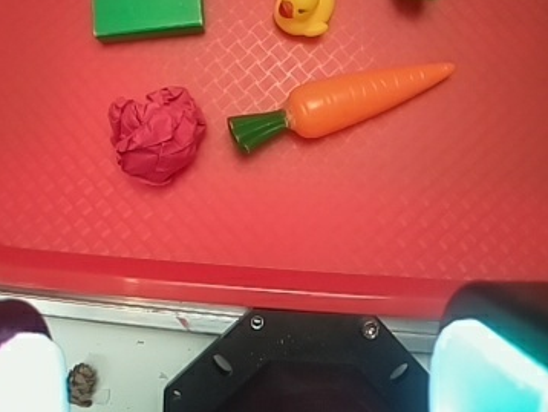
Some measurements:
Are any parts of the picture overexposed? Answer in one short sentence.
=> Yes, the bright patches near the bottom left and bottom right corners look washed out.
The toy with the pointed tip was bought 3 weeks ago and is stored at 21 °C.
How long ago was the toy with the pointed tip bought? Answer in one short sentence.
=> It was bought 3 weeks ago.
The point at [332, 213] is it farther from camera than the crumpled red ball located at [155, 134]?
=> Yes.
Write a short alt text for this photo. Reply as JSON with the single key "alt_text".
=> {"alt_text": "A toy carrot, a crumpled paper ball, a small duck and a green block on a red textured surface, seen from above a gripper."}
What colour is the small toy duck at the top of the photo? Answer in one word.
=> Yellow
